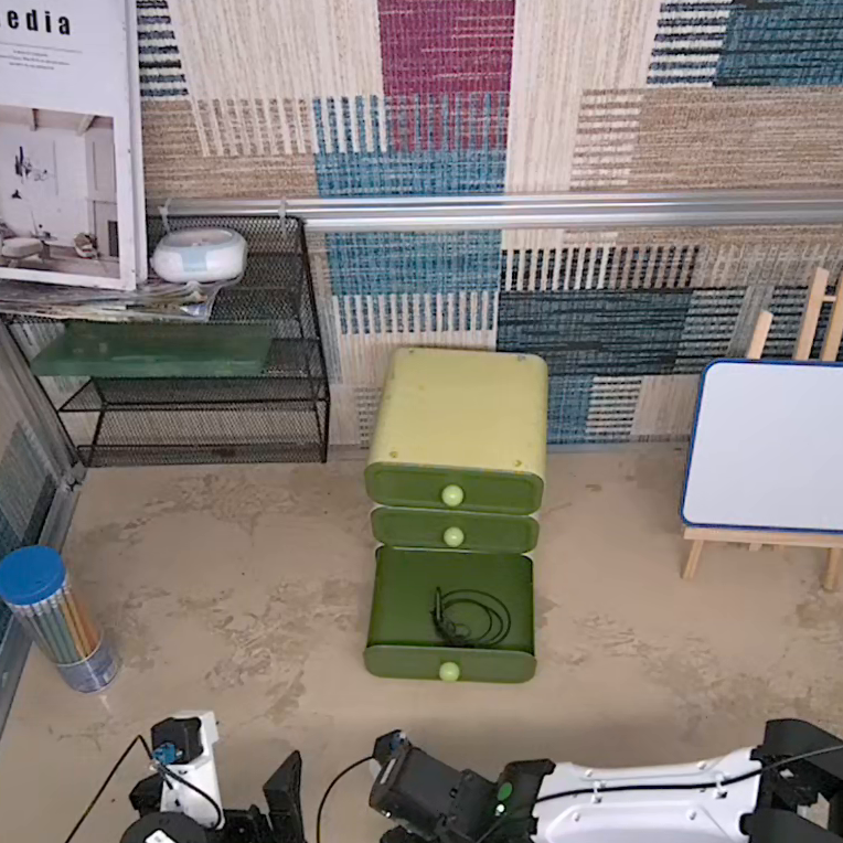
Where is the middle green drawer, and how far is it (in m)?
(416, 526), 0.983 m
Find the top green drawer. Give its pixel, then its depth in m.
(414, 488), 0.923 m
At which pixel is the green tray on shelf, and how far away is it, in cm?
(149, 354), 95.1 cm
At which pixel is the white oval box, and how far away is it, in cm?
(202, 253), 87.7 cm
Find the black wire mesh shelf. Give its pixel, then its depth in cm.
(214, 370), 95.5 cm
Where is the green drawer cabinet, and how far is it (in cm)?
(454, 473), 92.5 cm
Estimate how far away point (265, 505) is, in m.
1.172
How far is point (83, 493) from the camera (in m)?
1.192
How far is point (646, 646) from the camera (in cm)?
102.2
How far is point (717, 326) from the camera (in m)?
1.122
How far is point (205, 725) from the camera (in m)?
0.665
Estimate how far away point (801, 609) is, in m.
1.056
